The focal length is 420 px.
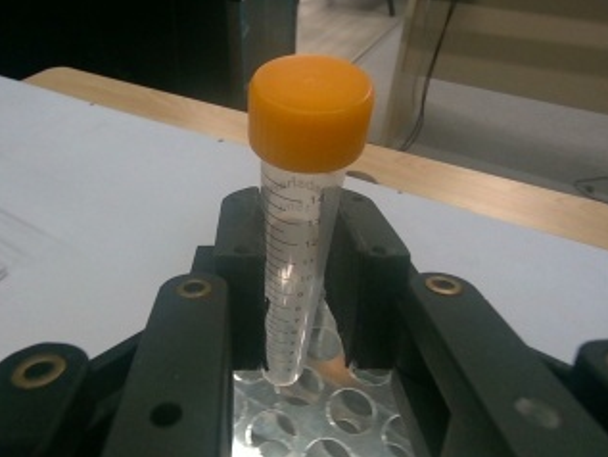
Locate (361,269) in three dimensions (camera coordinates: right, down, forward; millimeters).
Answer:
(10, 8, 77)

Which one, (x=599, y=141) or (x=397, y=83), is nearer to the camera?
(x=397, y=83)

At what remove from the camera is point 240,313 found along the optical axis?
3.05 inches

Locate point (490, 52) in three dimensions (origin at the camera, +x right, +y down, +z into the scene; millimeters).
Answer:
(571, -543, 1343)

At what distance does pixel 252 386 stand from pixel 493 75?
1460 mm

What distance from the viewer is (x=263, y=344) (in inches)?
3.19

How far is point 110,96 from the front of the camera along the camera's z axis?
575mm

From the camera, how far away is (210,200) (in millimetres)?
382

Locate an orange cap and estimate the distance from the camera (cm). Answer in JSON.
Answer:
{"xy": [309, 114], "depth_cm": 5.6}

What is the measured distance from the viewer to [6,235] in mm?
335

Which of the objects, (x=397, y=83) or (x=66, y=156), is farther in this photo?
(x=397, y=83)

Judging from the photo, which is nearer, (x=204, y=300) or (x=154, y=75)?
(x=204, y=300)

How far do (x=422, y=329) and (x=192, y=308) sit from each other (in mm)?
37

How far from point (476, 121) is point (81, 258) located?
1.985 meters

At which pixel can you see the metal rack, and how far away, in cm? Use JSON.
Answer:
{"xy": [338, 409], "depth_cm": 17.5}

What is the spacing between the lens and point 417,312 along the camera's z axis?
71mm

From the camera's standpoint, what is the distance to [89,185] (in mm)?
391

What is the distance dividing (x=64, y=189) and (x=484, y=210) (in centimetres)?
41.0

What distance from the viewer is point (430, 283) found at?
76mm
